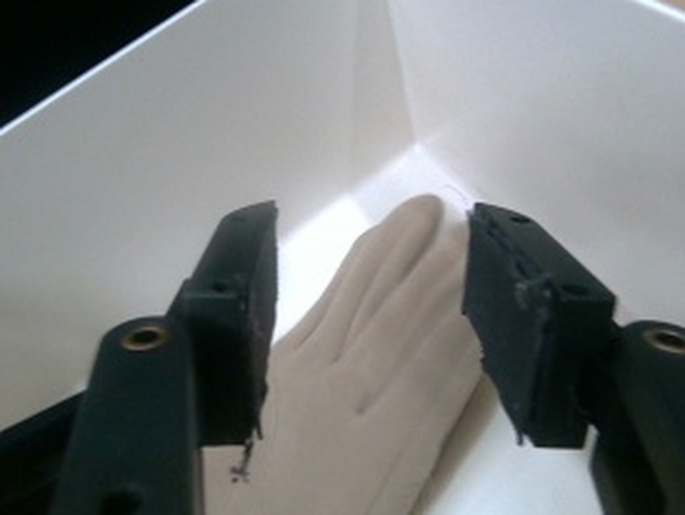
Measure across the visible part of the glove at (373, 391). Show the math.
Actual size ≈ 8.0 cm
Endpoints: (285, 335), (447, 439)
Size in the image = sqrt((447 - 285)^2 + (439 - 335)^2) = 193 px
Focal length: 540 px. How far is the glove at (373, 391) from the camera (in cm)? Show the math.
Depth = focal length * actual size / size in the image = 540 * 8.0 / 193 = 22.4 cm
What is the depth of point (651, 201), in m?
0.17
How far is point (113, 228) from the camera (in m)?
0.23
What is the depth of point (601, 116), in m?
0.16
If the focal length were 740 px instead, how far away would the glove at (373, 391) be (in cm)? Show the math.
Depth = focal length * actual size / size in the image = 740 * 8.0 / 193 = 30.7 cm
